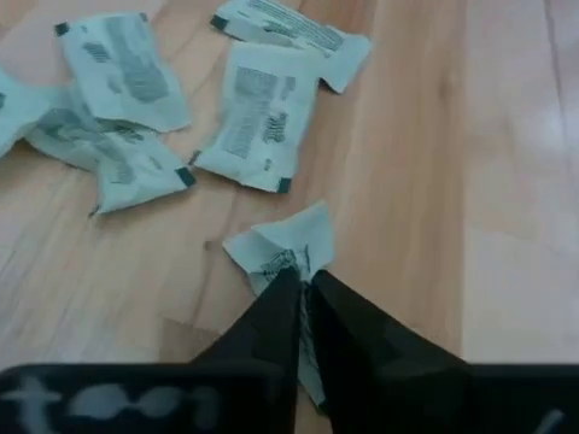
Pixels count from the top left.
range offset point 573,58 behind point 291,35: 0.032 metres
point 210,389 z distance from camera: 0.035 metres
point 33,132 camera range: 0.117 metres
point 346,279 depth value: 0.120 metres
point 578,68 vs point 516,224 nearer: point 516,224
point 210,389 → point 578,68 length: 0.227 metres
